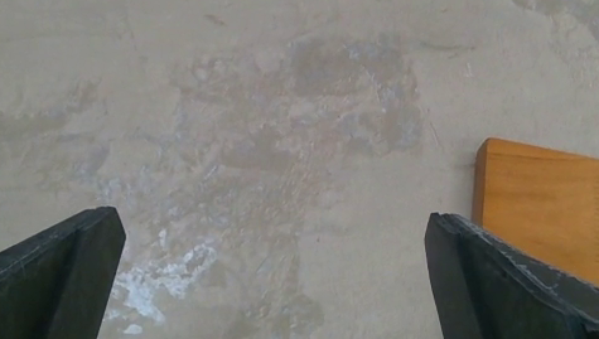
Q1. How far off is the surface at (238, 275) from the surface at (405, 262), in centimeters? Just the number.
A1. 8

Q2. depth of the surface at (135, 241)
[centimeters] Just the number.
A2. 28

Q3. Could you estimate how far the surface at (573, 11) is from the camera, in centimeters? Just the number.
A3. 35

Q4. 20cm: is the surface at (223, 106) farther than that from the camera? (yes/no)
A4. yes

